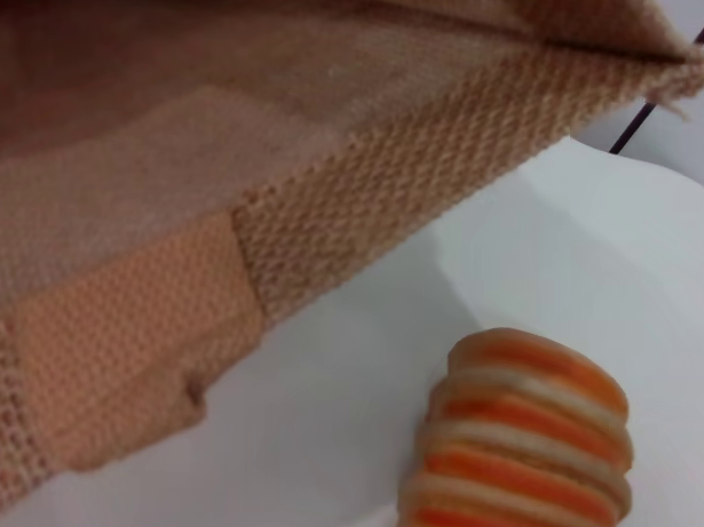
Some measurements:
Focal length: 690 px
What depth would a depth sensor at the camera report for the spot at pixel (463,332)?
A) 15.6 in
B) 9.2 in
B
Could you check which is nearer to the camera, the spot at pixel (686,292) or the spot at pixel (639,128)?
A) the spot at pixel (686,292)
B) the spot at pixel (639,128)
A
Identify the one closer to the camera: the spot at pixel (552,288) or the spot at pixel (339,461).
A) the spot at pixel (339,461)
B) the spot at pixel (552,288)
A
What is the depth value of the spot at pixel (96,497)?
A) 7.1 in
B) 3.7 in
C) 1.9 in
A
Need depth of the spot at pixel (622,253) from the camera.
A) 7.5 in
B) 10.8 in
B
